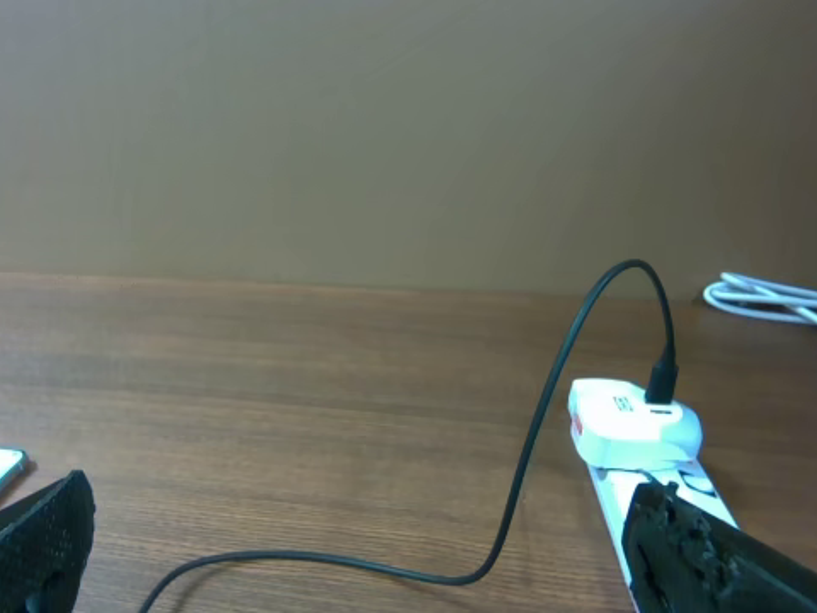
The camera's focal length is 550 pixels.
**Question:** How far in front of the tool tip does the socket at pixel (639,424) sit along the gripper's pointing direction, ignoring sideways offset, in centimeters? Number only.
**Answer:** 19.5

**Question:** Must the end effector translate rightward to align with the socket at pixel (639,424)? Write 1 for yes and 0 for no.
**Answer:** 1

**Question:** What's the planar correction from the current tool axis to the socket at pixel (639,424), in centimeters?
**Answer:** right: 16.3 / down: 12.8

